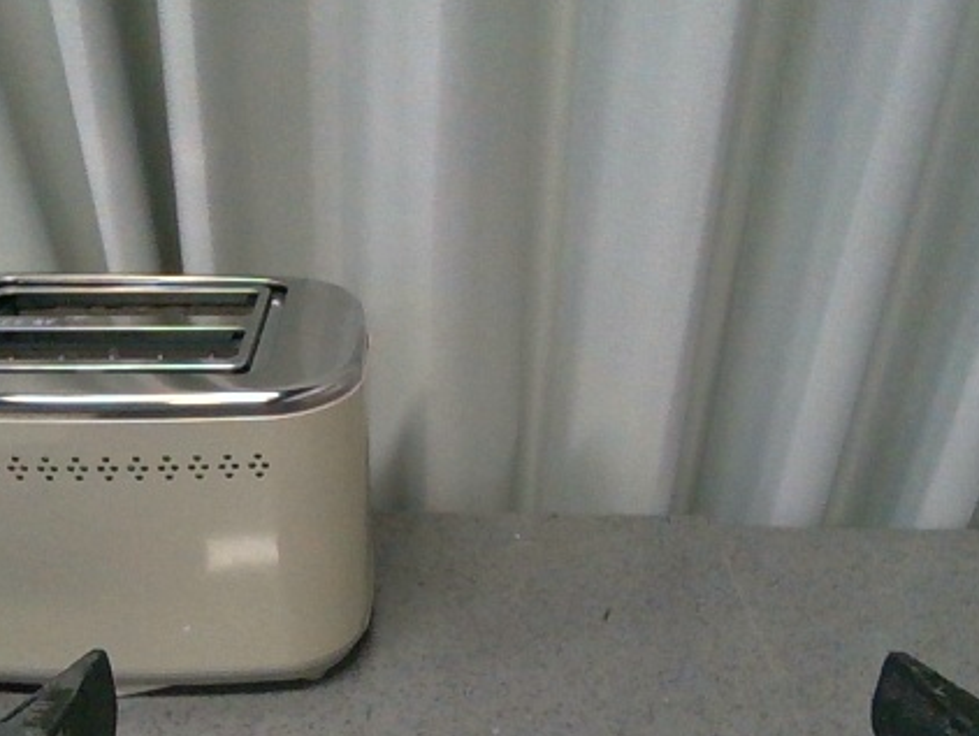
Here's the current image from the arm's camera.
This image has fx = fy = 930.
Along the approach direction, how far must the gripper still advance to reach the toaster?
About 27.6 centimetres.

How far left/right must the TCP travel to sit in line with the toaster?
Left 13.3 centimetres.

